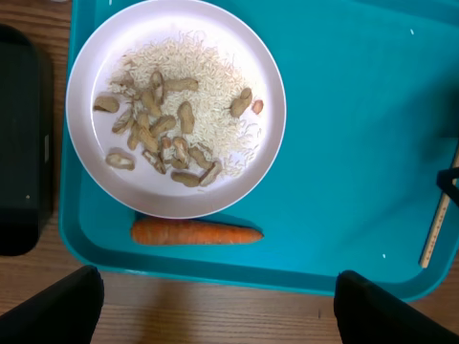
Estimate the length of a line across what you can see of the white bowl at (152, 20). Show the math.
Physical span ≈ 18.5 cm
Opposite edges: (66, 109), (285, 109)
Apparent span = 285 − 66 = 219 px
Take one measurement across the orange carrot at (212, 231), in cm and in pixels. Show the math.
Physical span ≈ 12.4 cm
Opposite edges: (131, 231), (258, 231)
Apparent span = 258 − 131 = 127 px
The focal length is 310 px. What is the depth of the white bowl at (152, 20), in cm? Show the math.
Distance = focal length × physical span / apparent span = 310 × 18.5 / 219 = 26.2 cm
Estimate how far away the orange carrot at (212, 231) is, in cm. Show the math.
Distance = focal length × physical span / apparent span = 310 × 12.4 / 127 = 30.3 cm
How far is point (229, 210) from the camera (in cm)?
31.6
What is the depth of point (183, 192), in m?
0.299
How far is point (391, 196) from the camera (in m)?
0.328
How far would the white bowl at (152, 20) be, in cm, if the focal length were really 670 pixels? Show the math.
Distance = focal length × physical span / apparent span = 670 × 18.5 / 219 = 56.6 cm
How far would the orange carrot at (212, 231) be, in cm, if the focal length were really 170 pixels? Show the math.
Distance = focal length × physical span / apparent span = 170 × 12.4 / 127 = 16.6 cm
